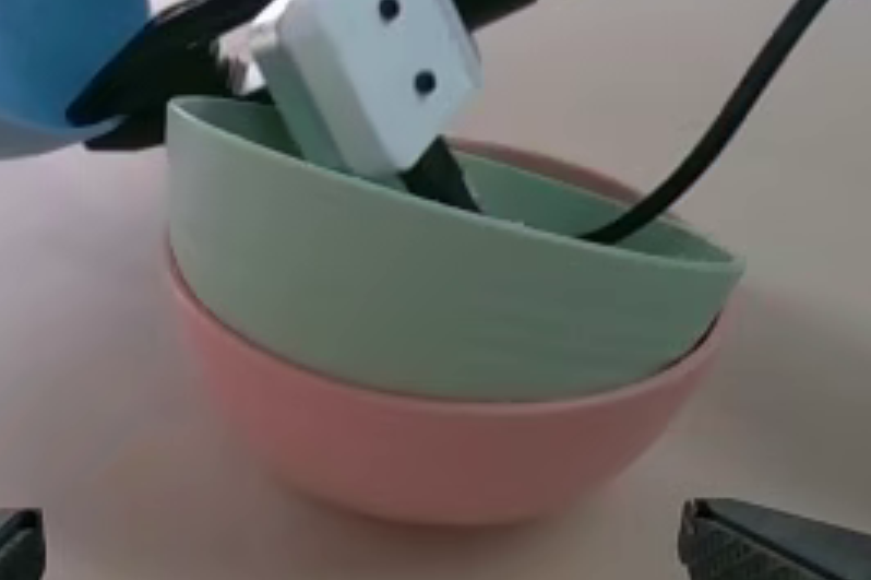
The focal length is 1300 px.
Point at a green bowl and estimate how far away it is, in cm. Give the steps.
Location: (368, 283)
Edge pixels: (170, 212), (702, 337)
Size in pixels = √((702 - 170)² + (337 - 212)²) = 546 px
True size ≈ 11.4 cm
Depth = focal length · true size / size in pixels = 1300 · 11.4 / 546 = 27.1 cm
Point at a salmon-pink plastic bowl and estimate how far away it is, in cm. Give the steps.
Location: (404, 460)
Edge pixels: (208, 383), (664, 431)
Size in pixels = √((664 - 208)² + (431 - 383)²) = 459 px
True size ≈ 9.9 cm
Depth = focal length · true size / size in pixels = 1300 · 9.9 / 459 = 28.0 cm
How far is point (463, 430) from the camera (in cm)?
26.0
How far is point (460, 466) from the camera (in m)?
0.267
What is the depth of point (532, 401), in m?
0.258
